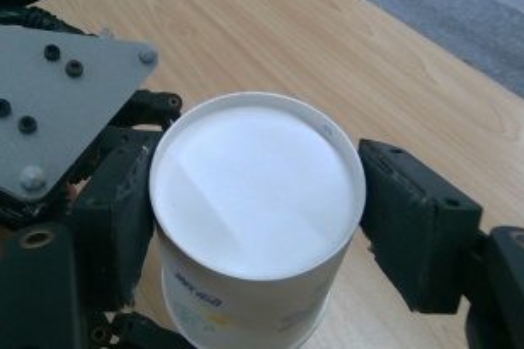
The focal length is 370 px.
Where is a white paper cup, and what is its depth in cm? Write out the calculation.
Location: (259, 183)
Opposite edges: (159, 220), (358, 220)
Apparent size = 358 - 159 = 199 px
Actual size ≈ 4.3 cm
Distance from the camera = focal length · actual size / apparent size = 370 · 4.3 / 199 = 8.0 cm
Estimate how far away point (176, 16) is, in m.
0.427
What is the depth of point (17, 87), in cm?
8.9
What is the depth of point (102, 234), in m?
0.068
